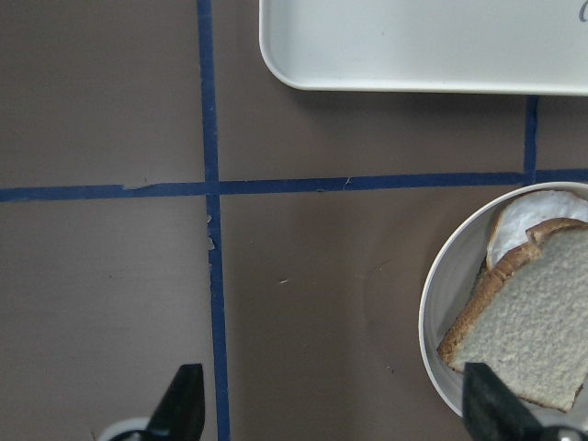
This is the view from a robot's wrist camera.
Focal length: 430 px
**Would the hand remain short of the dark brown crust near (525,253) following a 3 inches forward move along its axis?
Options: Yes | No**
Yes

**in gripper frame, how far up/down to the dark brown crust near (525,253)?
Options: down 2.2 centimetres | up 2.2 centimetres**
up 2.2 centimetres

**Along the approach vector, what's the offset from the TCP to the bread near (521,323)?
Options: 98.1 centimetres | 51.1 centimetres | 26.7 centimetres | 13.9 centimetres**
13.9 centimetres

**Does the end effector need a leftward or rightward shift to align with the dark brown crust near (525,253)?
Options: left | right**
right

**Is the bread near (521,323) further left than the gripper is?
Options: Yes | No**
No

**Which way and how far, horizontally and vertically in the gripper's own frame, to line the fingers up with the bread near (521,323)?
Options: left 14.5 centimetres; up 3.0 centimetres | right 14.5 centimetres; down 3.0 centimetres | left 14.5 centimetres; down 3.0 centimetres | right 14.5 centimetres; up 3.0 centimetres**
right 14.5 centimetres; down 3.0 centimetres

